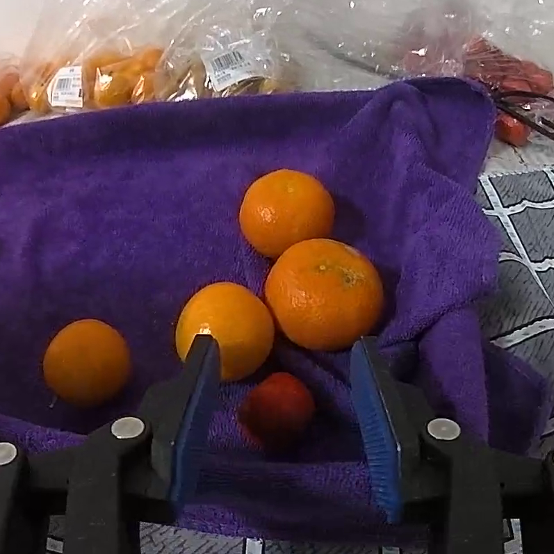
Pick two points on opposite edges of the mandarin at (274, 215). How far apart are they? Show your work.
Real span ≈ 4.1 cm
Endpoints: (240, 230), (329, 192)
Span in the image = √((329 - 240)² + (230 - 192)²) = 97 px
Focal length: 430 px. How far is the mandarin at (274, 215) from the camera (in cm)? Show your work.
Distance from the camera = focal length · real span / span in the image = 430 · 4.1 / 97 = 18.2 cm
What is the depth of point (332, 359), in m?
0.148
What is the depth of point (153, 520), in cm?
6.3
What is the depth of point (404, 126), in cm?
20.3
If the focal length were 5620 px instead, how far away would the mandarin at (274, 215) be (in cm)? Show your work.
Distance from the camera = focal length · real span / span in the image = 5620 · 4.1 / 97 = 237.5 cm
